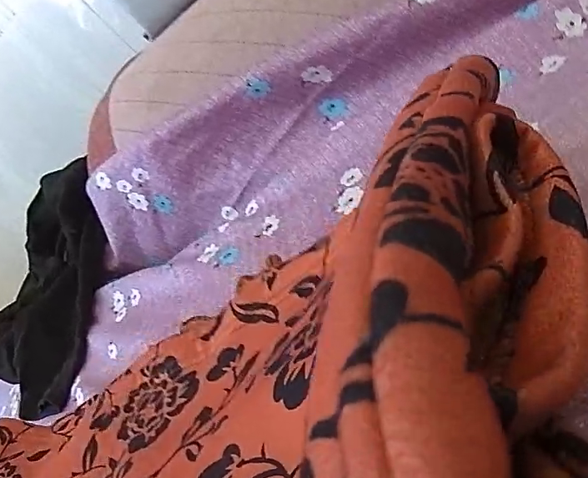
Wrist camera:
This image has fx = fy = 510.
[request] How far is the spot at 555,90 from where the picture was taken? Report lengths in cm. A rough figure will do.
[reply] 30 cm
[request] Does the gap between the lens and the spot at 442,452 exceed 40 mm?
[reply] Yep
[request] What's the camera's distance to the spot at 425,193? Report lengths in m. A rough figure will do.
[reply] 0.09 m
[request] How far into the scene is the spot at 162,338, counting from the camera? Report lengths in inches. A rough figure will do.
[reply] 17 in
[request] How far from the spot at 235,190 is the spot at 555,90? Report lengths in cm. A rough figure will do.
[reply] 33 cm
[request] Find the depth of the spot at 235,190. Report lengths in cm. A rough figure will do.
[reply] 53 cm
